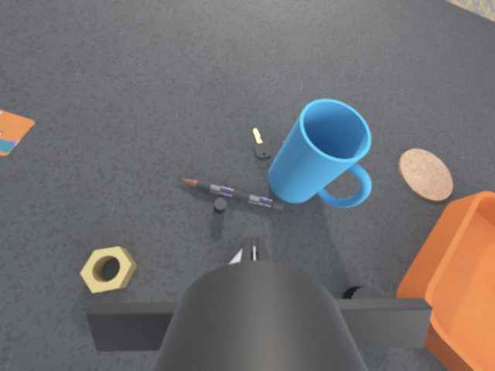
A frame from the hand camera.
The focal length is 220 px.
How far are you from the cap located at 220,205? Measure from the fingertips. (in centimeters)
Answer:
11.5 cm
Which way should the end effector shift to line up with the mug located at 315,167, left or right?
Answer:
Right
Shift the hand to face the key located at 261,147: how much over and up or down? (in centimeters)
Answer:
1.2 cm to the right and 4.4 cm up
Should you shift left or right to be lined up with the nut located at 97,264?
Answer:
Left
